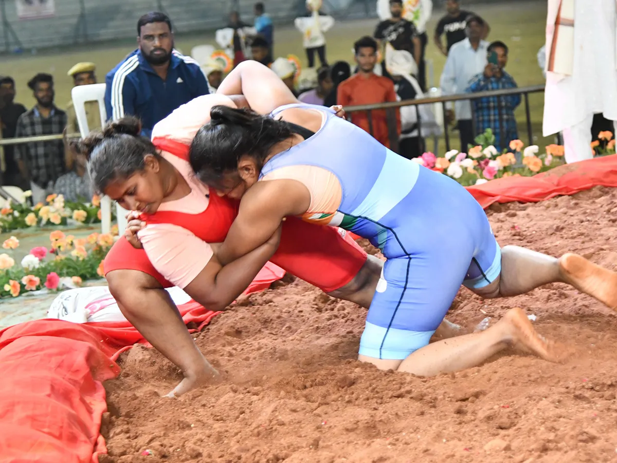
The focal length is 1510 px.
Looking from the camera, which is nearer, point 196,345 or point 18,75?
point 196,345

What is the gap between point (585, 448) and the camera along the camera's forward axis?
391cm

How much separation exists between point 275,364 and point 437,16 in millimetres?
10204

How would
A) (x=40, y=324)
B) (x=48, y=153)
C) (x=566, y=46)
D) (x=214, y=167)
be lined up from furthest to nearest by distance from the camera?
(x=48, y=153) → (x=566, y=46) → (x=40, y=324) → (x=214, y=167)

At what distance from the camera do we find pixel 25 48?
17.0m

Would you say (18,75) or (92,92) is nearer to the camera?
(92,92)

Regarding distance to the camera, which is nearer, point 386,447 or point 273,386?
point 386,447

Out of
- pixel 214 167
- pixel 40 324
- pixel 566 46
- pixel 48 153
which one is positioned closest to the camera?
pixel 214 167

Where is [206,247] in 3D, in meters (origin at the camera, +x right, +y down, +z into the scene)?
(-0.38, 0.06, 5.57)

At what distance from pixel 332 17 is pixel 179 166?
10.9 m

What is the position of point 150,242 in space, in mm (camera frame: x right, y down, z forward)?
(-565, 38, 5418)

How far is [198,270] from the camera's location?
5496 mm

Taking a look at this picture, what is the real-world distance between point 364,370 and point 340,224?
54 cm

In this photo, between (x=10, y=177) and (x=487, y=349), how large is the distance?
11865 mm

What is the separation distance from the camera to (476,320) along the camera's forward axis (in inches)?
264

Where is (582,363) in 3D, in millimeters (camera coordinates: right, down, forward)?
(934, 451, 5152)

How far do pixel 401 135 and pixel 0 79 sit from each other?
4561mm

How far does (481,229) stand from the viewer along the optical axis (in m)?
5.62

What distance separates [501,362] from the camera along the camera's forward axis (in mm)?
5254

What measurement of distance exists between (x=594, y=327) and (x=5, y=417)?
7.58 feet

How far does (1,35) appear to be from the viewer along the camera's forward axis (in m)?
17.1

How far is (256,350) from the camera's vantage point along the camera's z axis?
6.76 m

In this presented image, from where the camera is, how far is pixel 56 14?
1683cm
